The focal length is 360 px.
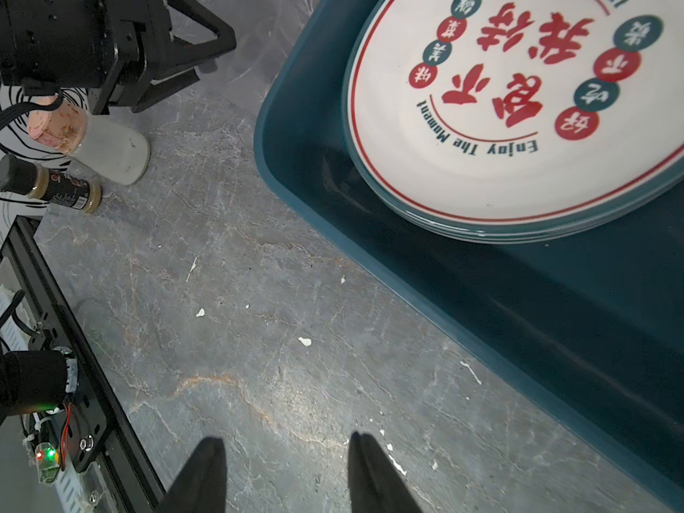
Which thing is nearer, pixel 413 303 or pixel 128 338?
pixel 413 303

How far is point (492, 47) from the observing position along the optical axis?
0.24 meters

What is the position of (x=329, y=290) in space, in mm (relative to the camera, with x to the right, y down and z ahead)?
(-12, 25, 287)

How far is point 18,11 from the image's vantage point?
0.17 m

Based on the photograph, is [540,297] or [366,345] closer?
[540,297]

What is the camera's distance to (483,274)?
0.800ft

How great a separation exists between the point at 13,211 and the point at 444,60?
0.66 metres

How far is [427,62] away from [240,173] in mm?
188

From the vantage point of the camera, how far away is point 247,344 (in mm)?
308

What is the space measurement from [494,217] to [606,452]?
0.10m

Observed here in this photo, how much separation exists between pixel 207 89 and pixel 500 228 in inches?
13.40

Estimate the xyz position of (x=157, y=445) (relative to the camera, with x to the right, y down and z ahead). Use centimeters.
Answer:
(-17.6, 16.8, 32.7)

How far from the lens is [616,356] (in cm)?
21.4

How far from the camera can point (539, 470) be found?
22.1 cm

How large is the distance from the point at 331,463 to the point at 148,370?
209 mm

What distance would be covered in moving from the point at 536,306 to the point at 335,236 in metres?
0.12

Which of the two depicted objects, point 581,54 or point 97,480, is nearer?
point 581,54

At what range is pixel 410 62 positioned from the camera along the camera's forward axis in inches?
10.30

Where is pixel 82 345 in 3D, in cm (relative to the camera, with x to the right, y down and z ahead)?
(-31.4, 10.1, 39.8)

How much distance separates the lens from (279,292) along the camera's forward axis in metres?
0.30

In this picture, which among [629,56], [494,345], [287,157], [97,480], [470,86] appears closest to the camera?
[494,345]

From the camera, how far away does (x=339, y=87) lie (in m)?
0.29

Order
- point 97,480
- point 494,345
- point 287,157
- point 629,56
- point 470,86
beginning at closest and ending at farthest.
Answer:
point 494,345 → point 629,56 → point 470,86 → point 287,157 → point 97,480
